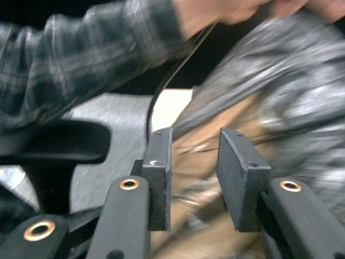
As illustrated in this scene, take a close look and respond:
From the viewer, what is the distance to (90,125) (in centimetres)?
40.0

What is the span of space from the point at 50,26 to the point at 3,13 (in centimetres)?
98.9

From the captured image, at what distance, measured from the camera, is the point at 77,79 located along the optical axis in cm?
27.7

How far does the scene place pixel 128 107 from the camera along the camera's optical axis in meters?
1.530

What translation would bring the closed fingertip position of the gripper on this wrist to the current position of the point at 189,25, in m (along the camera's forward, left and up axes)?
(0.140, -0.009, 0.119)

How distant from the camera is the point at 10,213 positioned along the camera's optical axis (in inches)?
13.06

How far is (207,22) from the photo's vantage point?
0.254m

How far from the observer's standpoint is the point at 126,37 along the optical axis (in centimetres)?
25.8

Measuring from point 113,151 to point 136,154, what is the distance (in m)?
0.122

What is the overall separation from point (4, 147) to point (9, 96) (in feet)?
0.351

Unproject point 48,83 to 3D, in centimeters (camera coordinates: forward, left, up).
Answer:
(27.7, 14.6, 5.4)

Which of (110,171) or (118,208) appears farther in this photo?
(110,171)

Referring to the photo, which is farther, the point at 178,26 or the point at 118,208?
the point at 178,26

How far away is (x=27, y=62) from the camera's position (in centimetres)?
27.2

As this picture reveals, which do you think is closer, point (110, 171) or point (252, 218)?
point (252, 218)

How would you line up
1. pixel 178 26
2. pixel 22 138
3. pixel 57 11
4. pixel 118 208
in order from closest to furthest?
pixel 118 208
pixel 178 26
pixel 22 138
pixel 57 11

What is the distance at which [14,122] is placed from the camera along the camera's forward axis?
30.0 cm

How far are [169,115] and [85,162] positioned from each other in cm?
17.2

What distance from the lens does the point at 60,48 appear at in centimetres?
26.6

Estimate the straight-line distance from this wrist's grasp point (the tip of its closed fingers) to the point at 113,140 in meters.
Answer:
1.242

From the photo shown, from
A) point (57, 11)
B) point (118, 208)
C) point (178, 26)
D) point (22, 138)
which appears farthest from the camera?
point (57, 11)

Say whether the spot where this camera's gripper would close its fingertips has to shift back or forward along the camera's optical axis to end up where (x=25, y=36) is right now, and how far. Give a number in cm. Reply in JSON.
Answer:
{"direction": "forward", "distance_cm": 16.0}

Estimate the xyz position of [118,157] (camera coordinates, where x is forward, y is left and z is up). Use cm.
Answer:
(121.6, 28.2, -14.8)

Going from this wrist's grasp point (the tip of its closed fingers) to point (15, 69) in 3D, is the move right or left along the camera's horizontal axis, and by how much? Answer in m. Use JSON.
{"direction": "left", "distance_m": 0.194}

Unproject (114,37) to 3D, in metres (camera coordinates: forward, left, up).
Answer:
(0.259, 0.064, 0.102)

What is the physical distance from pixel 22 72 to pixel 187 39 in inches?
7.80

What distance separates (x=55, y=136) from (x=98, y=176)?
2.615 feet
